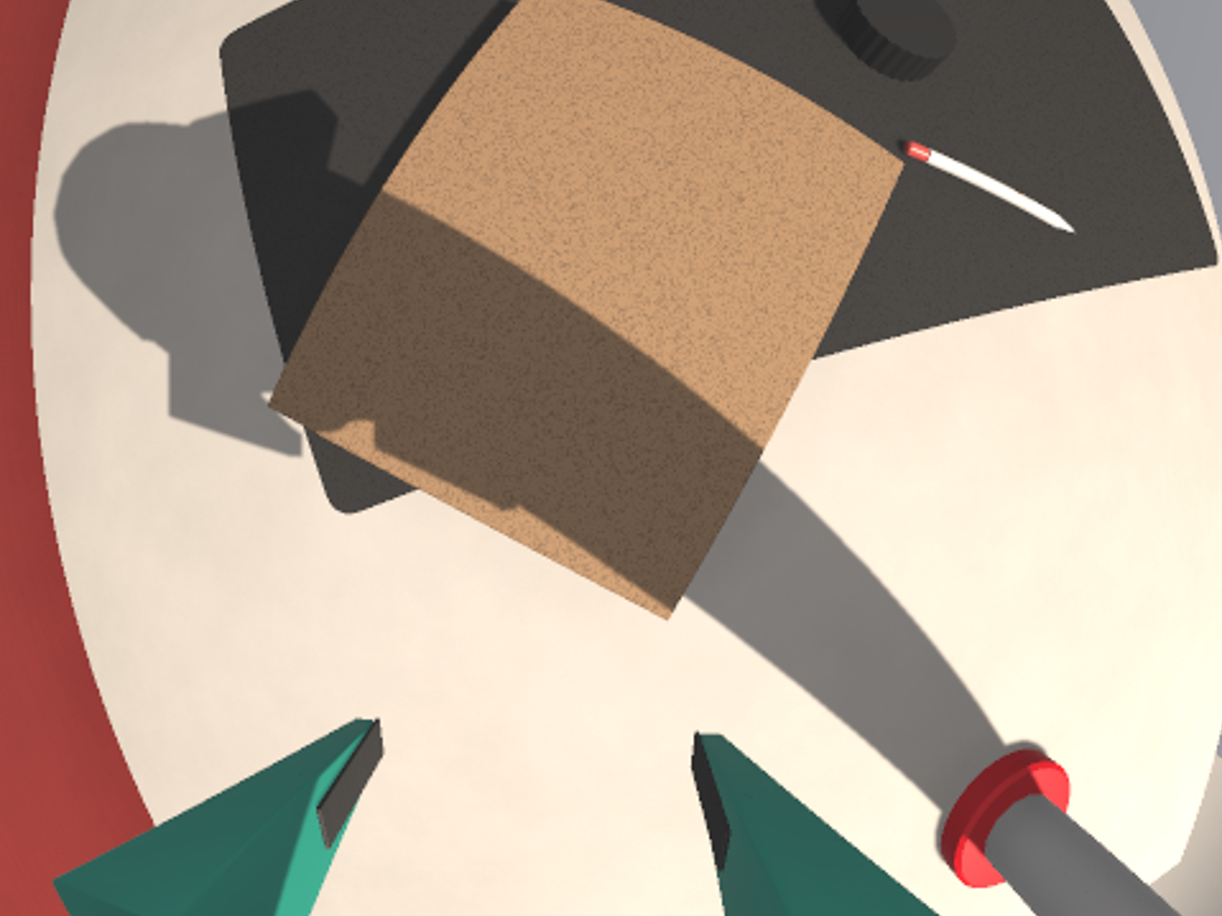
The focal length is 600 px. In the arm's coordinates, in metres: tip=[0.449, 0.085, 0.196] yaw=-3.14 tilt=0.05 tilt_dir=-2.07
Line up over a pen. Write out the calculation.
Pen: pixel (983, 182)
Spot straight below the gripper: (553, 593)
Offset right in the picture ≈ 0.205 m
Offset up in the picture ≈ 0.206 m
Picture right, in the arm's axes = (cos(yaw), sin(yaw)) = (cos(-3.14), sin(-3.14)) = (-1.000, -0.002)
Picture up, in the arm's axes = (-sin(yaw), cos(yaw)) = (0.002, -1.000)
Move = offset right × picture right + offset up × picture up = 0.205 × (-1.000, -0.002) + 0.206 × (0.002, -1.000) = (-0.205, -0.206) m
New position = tip + move = (0.449, 0.085) + (-0.205, -0.206) = (0.244, -0.121) m
Distance to move = √((-0.205)² + (-0.206)²) = 0.291 m
Lined up to begin with (within 0.02 m)? 0.291 ≥ 0.02, so no
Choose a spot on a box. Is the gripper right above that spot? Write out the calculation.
Box: pixel (593, 289)
Spot straight below the gripper: (553, 593)
Offset right in the picture ≈ 0.012 m
Offset up in the picture ≈ 0.115 m
Picture right, in the arm's axes = (cos(yaw), sin(yaw)) = (cos(-3.14), sin(-3.14)) = (-1.000, -0.002)
Picture up, in the arm's axes = (-sin(yaw), cos(yaw)) = (0.002, -1.000)
Move = offset right × picture right + offset up × picture up = 0.012 × (-1.000, -0.002) + 0.115 × (0.002, -1.000) = (-0.012, -0.115) m
New position = tip + move = (0.449, 0.085) + (-0.012, -0.115) = (0.437, -0.030) m
Distance to move = √((-0.012)² + (-0.115)²) = 0.116 m
Lined up (within 0.02 m)? 0.116 ≥ 0.02, so no
